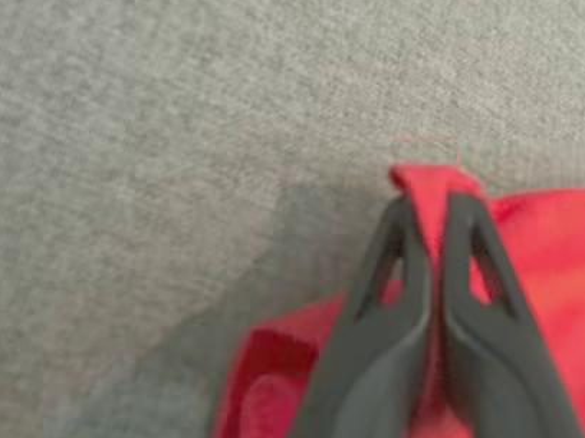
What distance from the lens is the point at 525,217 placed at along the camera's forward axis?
13.3 centimetres

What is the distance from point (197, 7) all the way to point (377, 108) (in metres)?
0.033

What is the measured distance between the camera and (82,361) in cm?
9.0

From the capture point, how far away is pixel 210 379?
9.8 centimetres

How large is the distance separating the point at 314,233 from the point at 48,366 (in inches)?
1.56

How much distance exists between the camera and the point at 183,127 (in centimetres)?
9.7

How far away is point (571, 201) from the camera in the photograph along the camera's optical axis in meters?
0.142

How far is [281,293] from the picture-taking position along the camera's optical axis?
0.104 meters

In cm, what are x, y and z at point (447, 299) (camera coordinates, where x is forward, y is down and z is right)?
(8.3, 1.0, 1.8)

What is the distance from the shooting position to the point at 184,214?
0.097 meters

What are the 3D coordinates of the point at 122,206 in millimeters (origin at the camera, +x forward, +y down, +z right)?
(92, -2, -21)

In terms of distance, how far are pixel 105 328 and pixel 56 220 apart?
1.4cm

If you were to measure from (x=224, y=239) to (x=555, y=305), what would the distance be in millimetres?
74

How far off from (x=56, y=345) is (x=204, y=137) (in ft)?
0.104

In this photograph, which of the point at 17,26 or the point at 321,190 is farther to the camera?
the point at 321,190

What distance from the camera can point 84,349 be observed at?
90 mm

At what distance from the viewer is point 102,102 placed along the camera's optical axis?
3.59 inches

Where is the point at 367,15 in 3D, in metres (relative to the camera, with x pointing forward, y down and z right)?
(0.115, -0.034, 0.012)

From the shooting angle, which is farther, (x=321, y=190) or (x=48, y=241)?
(x=321, y=190)
